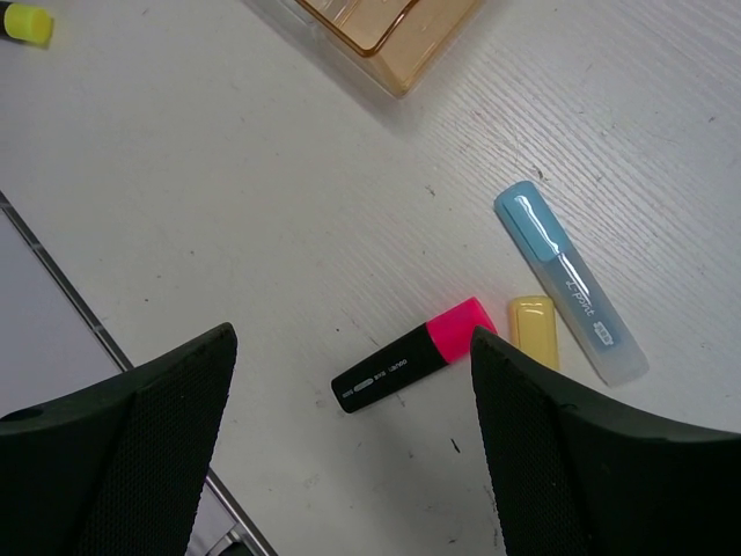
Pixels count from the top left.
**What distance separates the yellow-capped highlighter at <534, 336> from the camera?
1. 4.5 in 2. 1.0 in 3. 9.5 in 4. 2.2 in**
3

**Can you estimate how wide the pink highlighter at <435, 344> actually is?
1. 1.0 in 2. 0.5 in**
1

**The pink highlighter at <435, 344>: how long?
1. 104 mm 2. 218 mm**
1

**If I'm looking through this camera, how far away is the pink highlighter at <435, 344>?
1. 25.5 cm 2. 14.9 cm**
1

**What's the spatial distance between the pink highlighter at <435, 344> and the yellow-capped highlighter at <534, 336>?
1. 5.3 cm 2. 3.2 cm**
1

